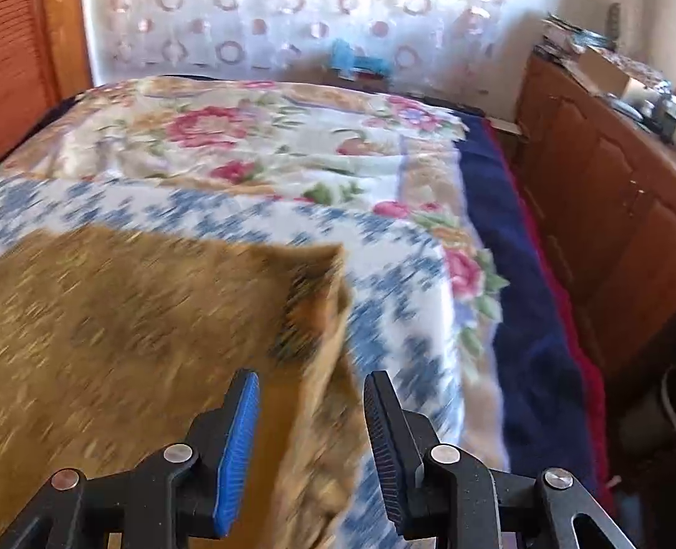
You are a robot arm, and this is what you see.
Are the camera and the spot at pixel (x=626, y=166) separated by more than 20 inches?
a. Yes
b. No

a

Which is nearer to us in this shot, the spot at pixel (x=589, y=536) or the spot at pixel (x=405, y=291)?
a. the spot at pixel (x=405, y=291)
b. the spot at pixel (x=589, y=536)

b

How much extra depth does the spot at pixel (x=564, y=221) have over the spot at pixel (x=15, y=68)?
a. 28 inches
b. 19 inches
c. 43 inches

a

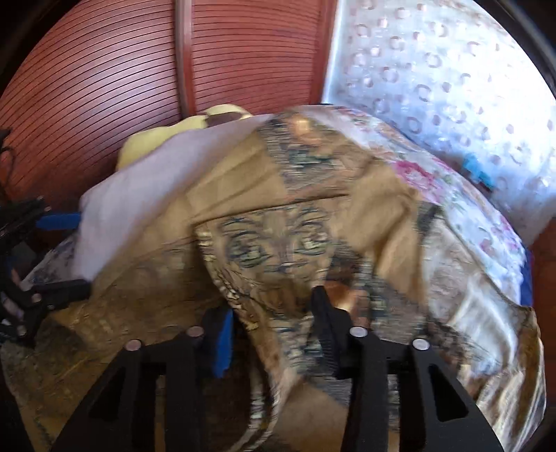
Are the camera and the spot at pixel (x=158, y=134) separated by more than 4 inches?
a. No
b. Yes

b

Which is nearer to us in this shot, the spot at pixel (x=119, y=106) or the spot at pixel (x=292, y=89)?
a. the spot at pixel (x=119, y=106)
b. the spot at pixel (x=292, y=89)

a

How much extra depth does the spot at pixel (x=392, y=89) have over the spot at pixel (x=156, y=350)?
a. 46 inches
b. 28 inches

a

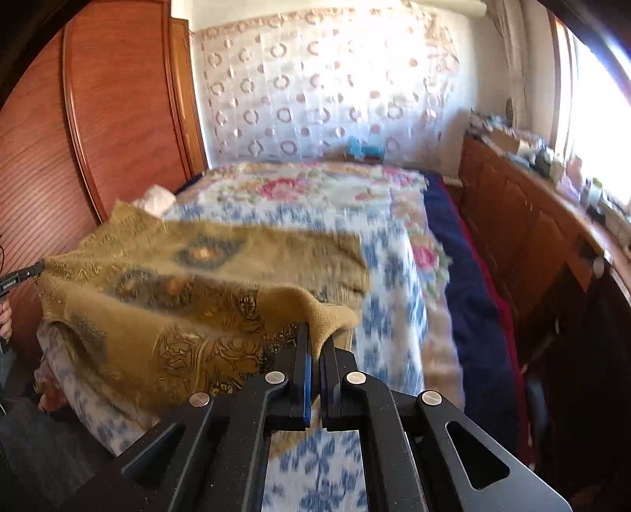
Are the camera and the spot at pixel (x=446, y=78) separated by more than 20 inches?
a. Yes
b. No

a

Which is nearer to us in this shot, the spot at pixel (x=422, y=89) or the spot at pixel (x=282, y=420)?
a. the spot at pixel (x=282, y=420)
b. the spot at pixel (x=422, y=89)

a

